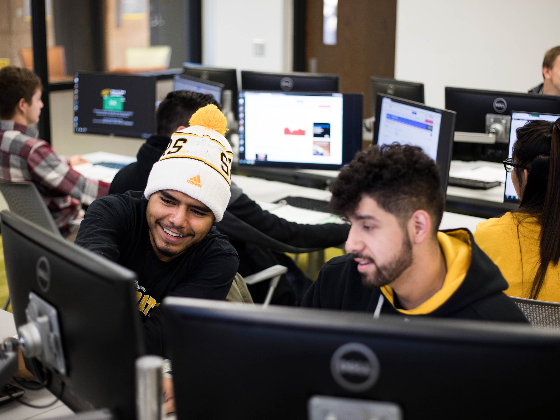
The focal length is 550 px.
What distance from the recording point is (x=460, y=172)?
10.8 feet

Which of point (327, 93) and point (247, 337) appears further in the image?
point (327, 93)

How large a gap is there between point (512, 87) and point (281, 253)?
2984mm

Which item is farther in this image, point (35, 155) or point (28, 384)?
point (35, 155)

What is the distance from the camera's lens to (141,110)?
146 inches

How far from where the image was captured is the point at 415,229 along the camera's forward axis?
118 cm

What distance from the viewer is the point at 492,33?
4.62 metres

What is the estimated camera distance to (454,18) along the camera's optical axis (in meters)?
4.77

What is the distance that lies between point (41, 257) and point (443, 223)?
195 cm

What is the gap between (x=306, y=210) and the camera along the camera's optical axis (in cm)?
279

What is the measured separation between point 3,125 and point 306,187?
5.65ft

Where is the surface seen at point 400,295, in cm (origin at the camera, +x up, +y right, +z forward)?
(-19, 27, 125)

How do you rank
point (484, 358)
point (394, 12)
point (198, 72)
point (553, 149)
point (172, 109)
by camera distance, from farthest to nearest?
point (394, 12), point (198, 72), point (172, 109), point (553, 149), point (484, 358)

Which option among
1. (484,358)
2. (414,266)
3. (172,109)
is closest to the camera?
(484,358)

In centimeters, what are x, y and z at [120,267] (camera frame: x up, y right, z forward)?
(-9, -24, 84)

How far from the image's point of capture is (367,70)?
557 centimetres

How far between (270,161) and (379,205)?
186 centimetres

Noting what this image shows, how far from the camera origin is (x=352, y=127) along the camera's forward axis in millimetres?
2830

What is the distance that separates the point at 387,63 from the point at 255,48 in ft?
4.54

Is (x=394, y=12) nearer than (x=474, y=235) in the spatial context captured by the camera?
No

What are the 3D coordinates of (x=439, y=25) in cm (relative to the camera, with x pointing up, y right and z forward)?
(163, 141, 485)

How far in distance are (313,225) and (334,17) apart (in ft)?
12.8

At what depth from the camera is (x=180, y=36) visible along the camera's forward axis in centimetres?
595
